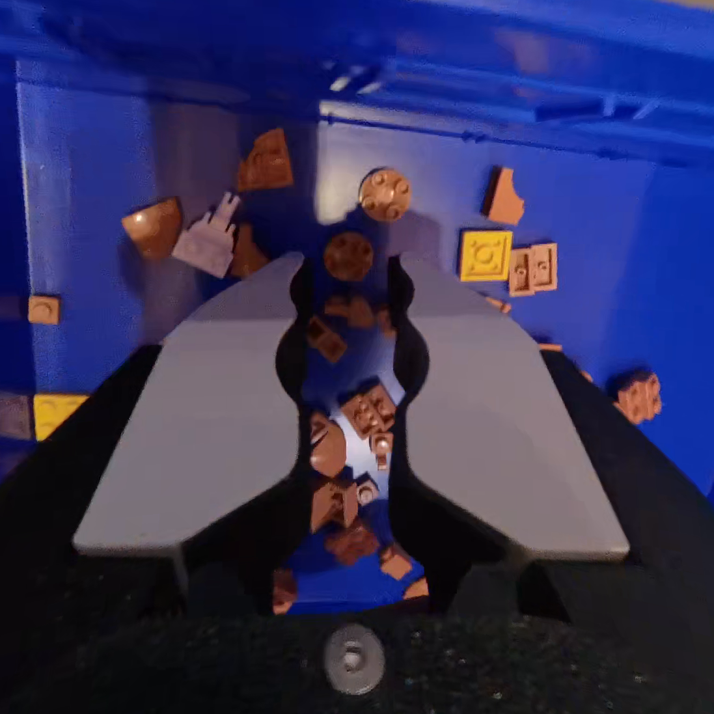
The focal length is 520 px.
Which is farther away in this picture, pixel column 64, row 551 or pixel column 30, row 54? It's pixel column 30, row 54.
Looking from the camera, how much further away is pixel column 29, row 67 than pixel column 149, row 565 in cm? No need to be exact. About 6 centimeters further away.
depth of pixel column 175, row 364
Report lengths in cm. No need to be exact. It's roughly 9 centimeters from the lens.
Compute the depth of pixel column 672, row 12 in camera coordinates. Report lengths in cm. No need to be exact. Maybe 6 centimeters.
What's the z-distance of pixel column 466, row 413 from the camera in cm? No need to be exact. About 8 centimeters.
